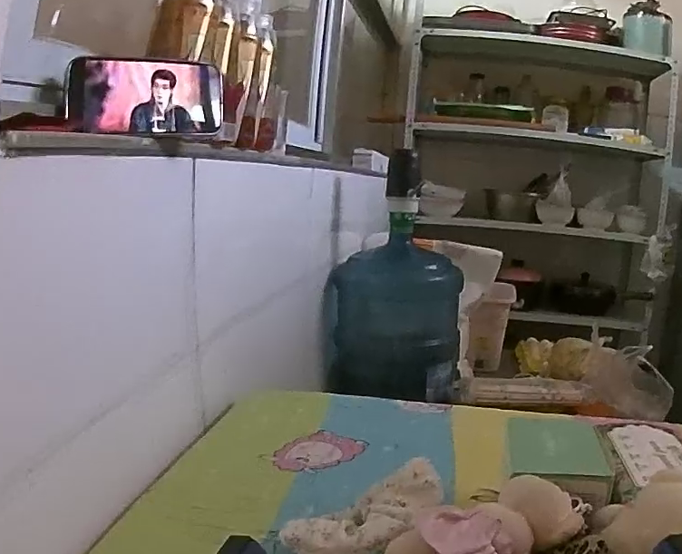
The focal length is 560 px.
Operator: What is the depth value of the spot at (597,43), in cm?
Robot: Close to 187.2cm.
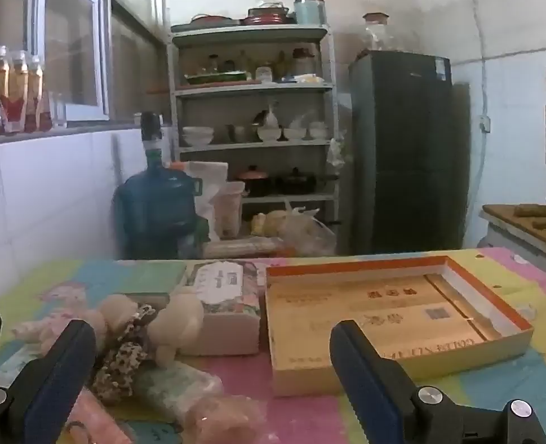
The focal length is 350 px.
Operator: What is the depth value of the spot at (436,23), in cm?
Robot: Close to 207.7cm.
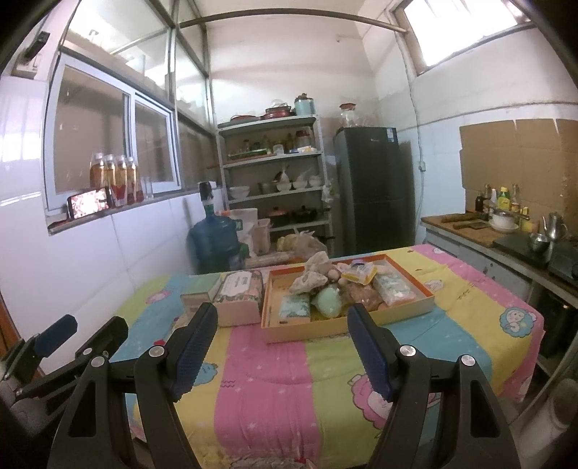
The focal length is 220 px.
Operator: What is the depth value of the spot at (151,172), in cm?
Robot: Close to 97.6cm.
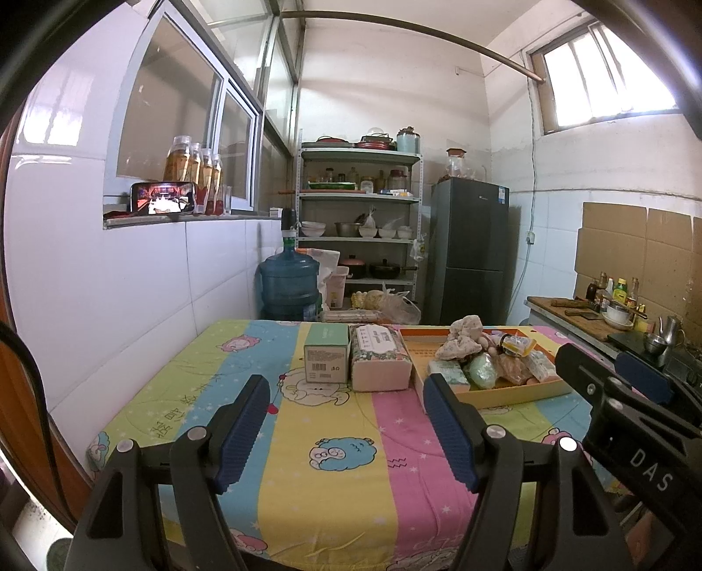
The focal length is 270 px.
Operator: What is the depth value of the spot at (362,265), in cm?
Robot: Close to 221.9cm.
